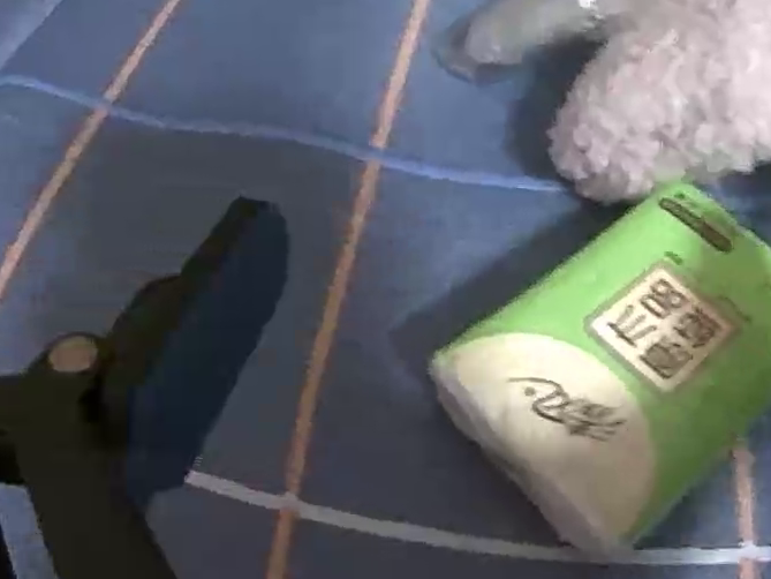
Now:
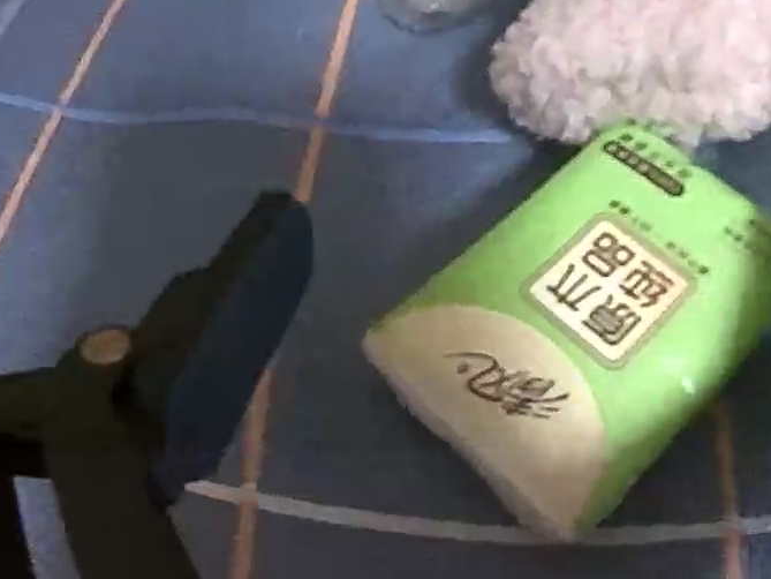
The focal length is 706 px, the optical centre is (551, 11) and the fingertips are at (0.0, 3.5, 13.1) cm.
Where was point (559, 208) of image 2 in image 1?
[620, 255]
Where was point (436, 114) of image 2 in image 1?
[490, 160]
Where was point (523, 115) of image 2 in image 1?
[585, 174]
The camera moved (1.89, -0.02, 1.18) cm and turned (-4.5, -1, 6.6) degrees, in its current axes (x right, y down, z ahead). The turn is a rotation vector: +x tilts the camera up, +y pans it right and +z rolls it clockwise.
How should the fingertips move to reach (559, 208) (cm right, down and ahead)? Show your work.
Match in image 1: (620, 255)
Lens distortion: small
Corrected for the turn = (620, 255) rotated by (4.5, 1, -6.6) degrees = (655, 185)
Shift in x = 655 - 559 = 96 px
Pixels from centre = 655 - 551 = 104 px
Depth = (focal length * move right - pixels from centre * move ahead) / shift = (706 * 1.89 - 104 * 1.18) / 96 = (1334.34 - 122.72) / 96 = 1211.62 / 96 = 12.6 cm
Right of the camera = (x - centre x) * depth / focal length = (559 - 551) * 12.6 / 706 = 0.1 cm
Down from the camera = (y - centre y) * depth / focal length = (208 - 11) * 12.6 / 706 = 3.5 cm
From the fingertips = (right, down, depth) - fingertips = (0.1, 3.5, 12.6) - (0.0, 3.5, 13.1) = (0.1, 0.0, -0.5) cm
Would the fingertips close on that exact spot? yes
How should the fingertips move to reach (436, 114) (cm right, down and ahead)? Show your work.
Match in image 1: (490, 160)
Lens distortion: small
Corrected for the turn = (490, 160) rotated by (4.5, 1, -6.6) degrees = (517, 108)
Shift in x = 517 - 436 = 81 px
Pixels from centre = 517 - 551 = -34 px
Depth = (focal length * move right - pixels from centre * move ahead) / shift = (706 * 1.89 - (-34) * 1.18) / 81 = (1334.34 - (-40.12)) / 81 = 1374.46 / 81 = 17.0 cm
Right of the camera = (x - centre x) * depth / focal length = (436 - 551) * 17.0 / 706 = -2.8 cm
Down from the camera = (y - centre y) * depth / focal length = (114 - 11) * 17.0 / 706 = 2.5 cm
From the fingertips = (right, down, depth) - fingertips = (-2.8, 2.5, 17.0) - (0.0, 3.5, 13.1) = (-2.8, -1.0, 3.9) cm
Would the fingertips close on that exact spot? no
